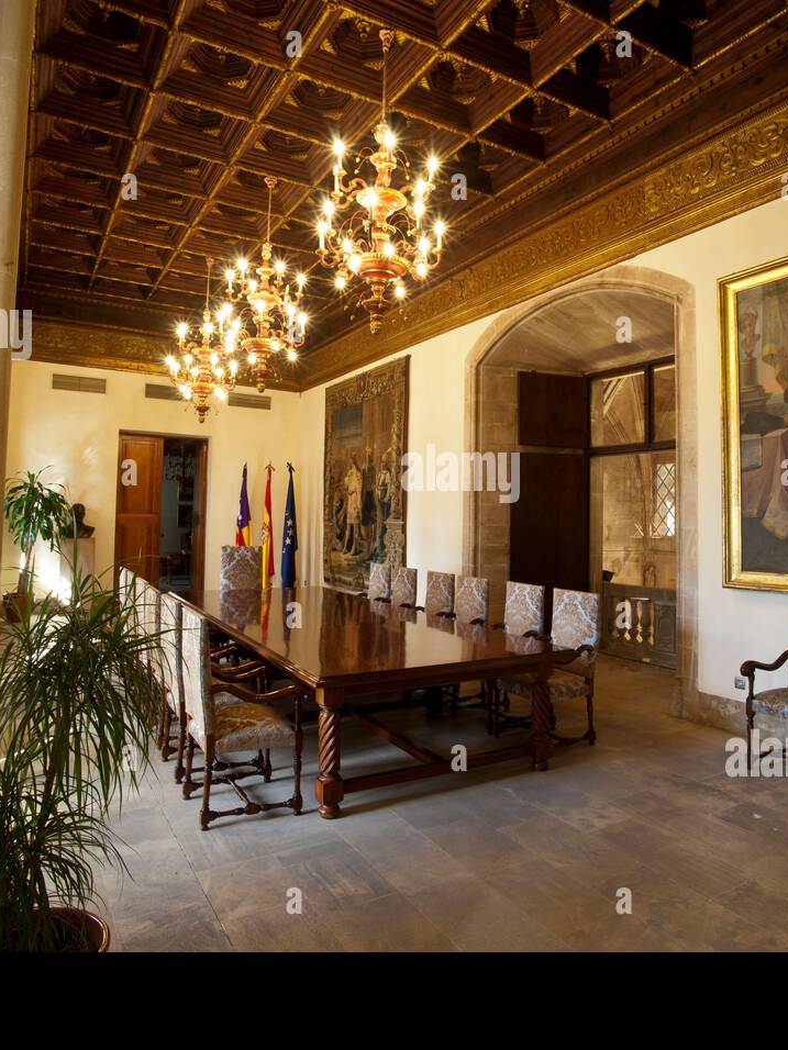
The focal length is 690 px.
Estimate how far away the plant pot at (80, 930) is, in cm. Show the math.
Edges: (54, 930), (110, 930)
Physical span ≈ 14.4 cm
Apparent span = 110 − 54 = 56 px
Distance from the camera = focal length × physical span ÷ apparent span = 690 × 14.4 ÷ 56 = 177.4 cm
